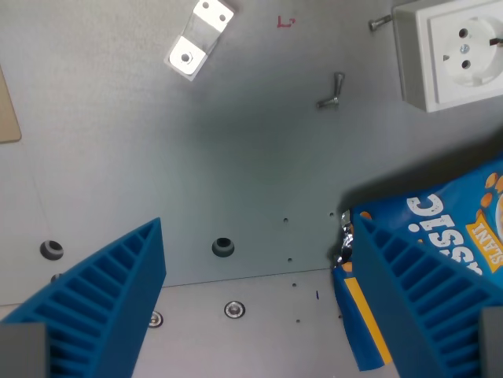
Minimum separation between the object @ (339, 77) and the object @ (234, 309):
17.3 cm
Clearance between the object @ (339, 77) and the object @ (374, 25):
3.2 cm
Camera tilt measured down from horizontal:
68 deg
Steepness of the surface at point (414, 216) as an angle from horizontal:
8 deg
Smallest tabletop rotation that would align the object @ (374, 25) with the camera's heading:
68 deg
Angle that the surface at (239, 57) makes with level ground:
0 deg
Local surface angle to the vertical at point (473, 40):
85 deg
